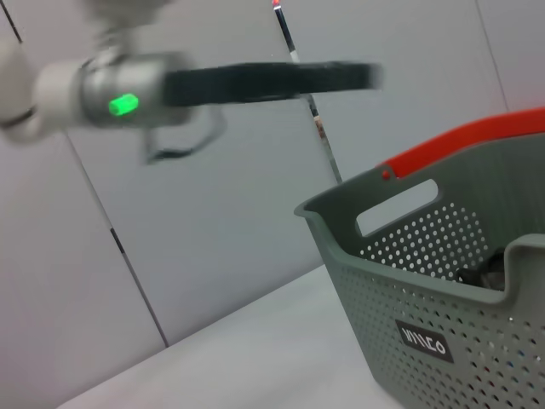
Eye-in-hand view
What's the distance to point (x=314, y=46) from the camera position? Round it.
~0.86 meters.

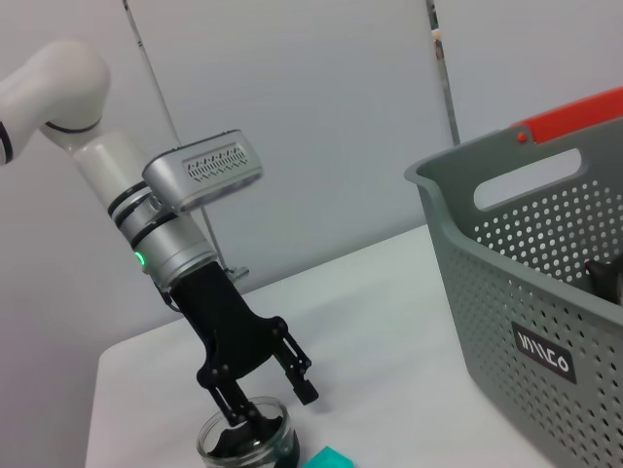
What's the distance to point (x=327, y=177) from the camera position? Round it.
~0.88 meters.

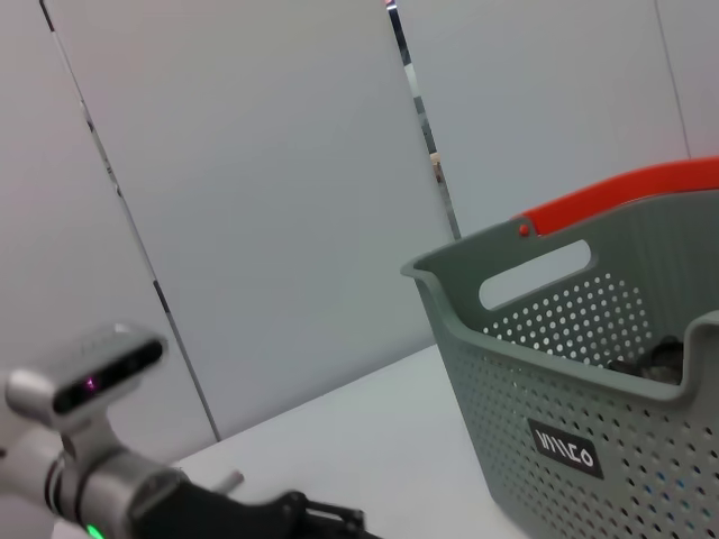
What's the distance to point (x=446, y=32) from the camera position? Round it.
~0.83 meters.

